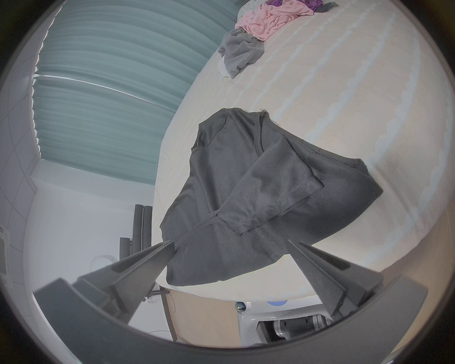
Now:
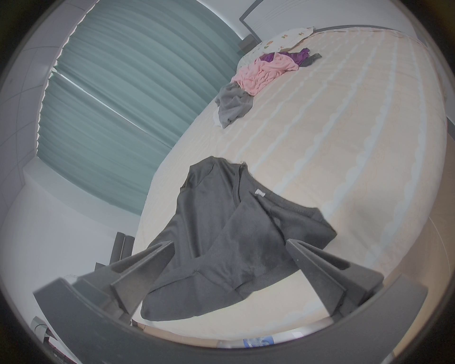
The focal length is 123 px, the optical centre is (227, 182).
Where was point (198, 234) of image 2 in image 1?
[217, 194]
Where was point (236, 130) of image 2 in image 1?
[249, 77]
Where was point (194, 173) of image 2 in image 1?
[205, 130]
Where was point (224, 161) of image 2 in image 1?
[239, 110]
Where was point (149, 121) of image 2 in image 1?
[148, 88]
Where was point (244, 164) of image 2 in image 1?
[264, 112]
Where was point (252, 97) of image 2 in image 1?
[263, 42]
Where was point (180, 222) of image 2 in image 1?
[195, 184]
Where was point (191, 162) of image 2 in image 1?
[199, 120]
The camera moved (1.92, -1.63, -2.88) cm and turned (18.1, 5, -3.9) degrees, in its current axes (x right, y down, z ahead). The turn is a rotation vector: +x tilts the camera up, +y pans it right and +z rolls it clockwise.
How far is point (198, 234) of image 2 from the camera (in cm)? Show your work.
In image 1: (217, 194)
Lens distortion: small
Without the rotation = (217, 194) rotated by (-18.1, -5, 3.9) degrees = (202, 235)
Disparity in x = 202 − 198 = 4 px, too small to triangulate
Estimated depth ≈ 26.3 cm
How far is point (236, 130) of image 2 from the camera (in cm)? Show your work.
In image 1: (249, 77)
Lens distortion: too large to triangulate
Estimated depth ≈ 37.9 cm
